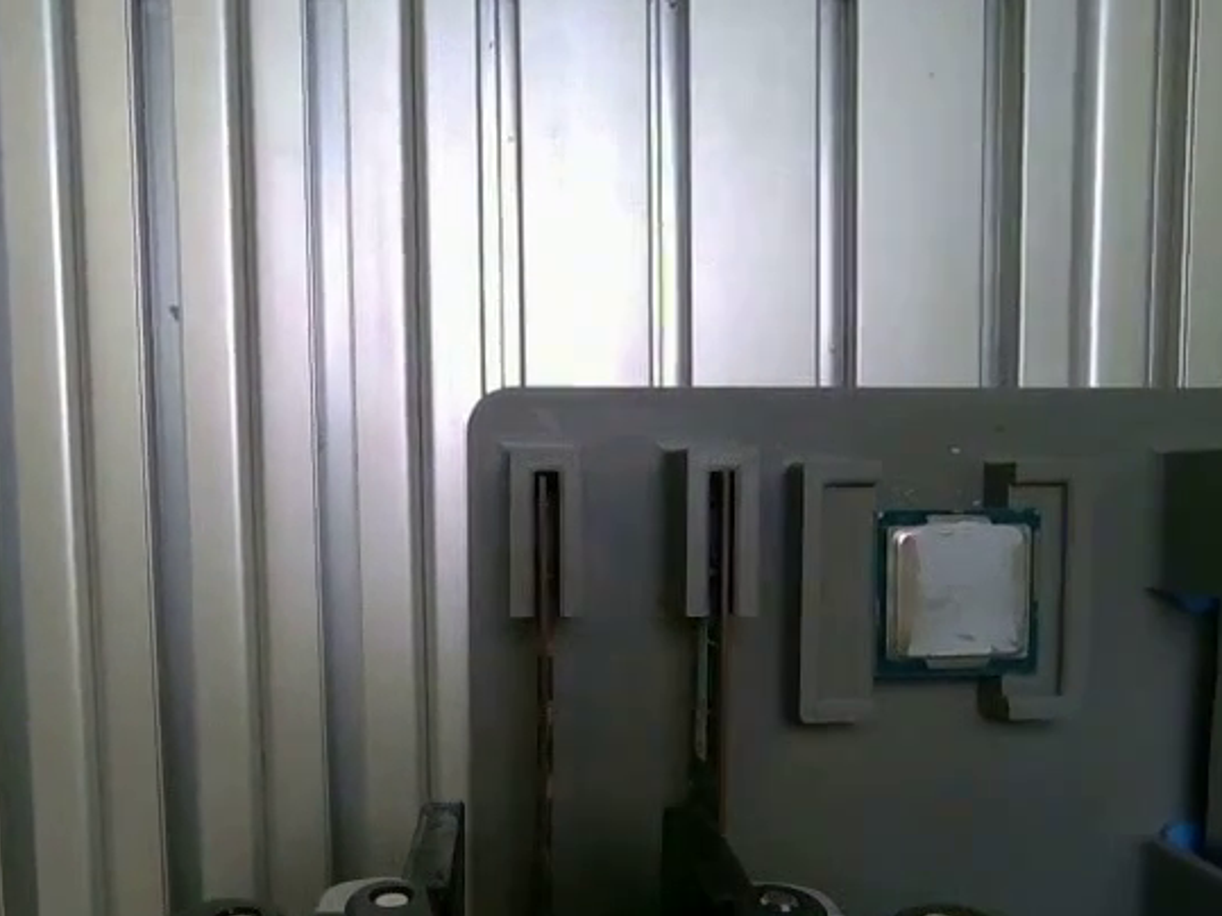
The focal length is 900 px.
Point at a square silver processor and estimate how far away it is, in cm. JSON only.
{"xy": [957, 577], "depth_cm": 19.3}
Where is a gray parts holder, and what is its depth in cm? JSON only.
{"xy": [1007, 794], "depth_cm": 20.9}
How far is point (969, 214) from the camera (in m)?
0.208
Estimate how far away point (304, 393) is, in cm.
20.9
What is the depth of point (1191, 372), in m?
0.211
